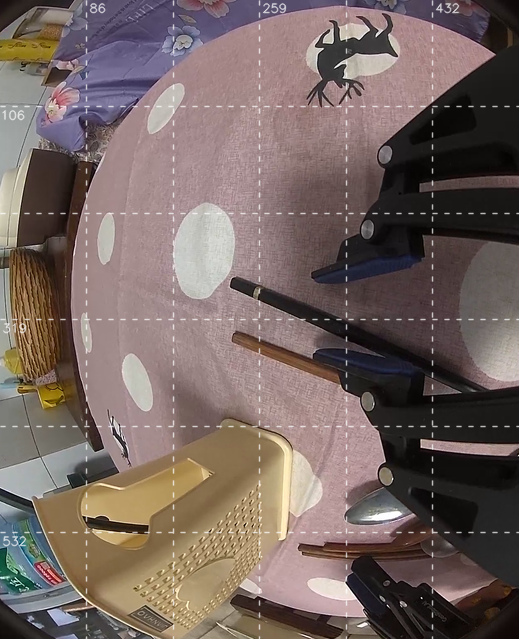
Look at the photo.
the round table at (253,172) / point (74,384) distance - 0.67 metres
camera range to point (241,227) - 0.16 metres
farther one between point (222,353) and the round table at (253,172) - Point (222,353)
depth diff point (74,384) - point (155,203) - 0.32 metres
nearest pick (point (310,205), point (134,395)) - Point (310,205)
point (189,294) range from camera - 0.19 metres
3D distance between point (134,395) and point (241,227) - 0.25 metres
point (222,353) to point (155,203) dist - 0.15 metres
